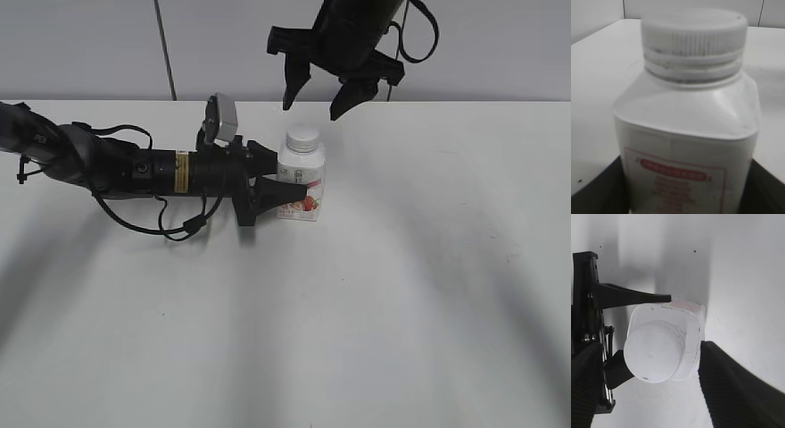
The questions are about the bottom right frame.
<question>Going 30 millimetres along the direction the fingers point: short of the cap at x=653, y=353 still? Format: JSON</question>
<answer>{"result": false}</answer>
